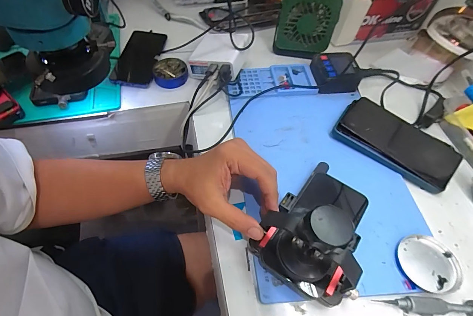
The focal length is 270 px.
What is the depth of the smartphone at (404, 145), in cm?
39.6
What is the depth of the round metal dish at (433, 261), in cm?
31.6
